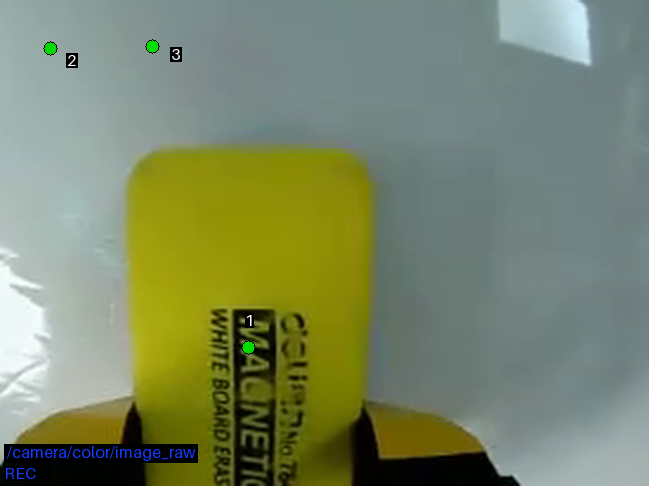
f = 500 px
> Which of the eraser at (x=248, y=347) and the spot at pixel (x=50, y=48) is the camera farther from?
spot at pixel (x=50, y=48)
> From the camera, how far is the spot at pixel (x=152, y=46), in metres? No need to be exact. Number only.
0.12
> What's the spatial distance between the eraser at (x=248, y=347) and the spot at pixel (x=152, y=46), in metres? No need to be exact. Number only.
0.08
